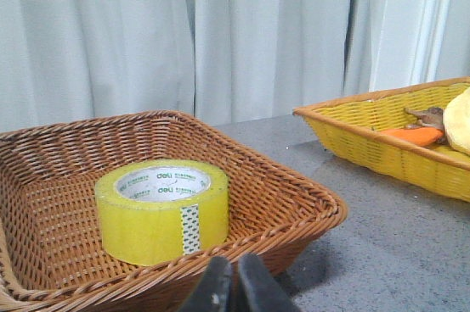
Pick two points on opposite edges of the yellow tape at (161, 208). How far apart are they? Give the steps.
True span ≈ 10.1 cm
Edges: (99, 219), (227, 202)
Apparent span = √((227 - 99)² + (219 - 202)²) = 129 px
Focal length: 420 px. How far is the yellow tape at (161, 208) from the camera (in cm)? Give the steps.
Depth = focal length · true span / apparent span = 420 · 10.1 / 129 = 32.9 cm
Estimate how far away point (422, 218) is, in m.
0.427
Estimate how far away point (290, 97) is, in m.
0.803
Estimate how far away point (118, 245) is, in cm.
32.5
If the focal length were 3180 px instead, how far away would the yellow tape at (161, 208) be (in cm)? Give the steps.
Depth = focal length · true span / apparent span = 3180 · 10.1 / 129 = 249.0 cm
